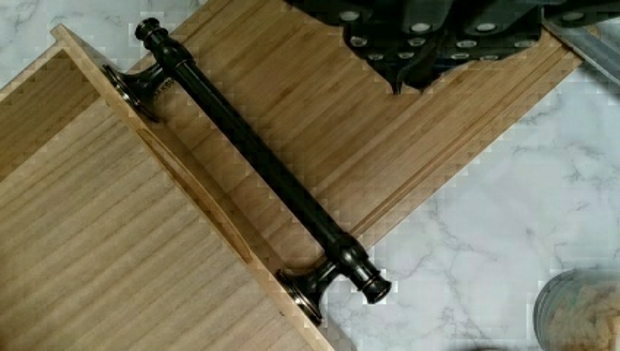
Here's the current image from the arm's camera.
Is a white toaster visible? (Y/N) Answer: N
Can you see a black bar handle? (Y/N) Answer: Y
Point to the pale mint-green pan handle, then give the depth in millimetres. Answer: I can't tell, because I don't see any pale mint-green pan handle.
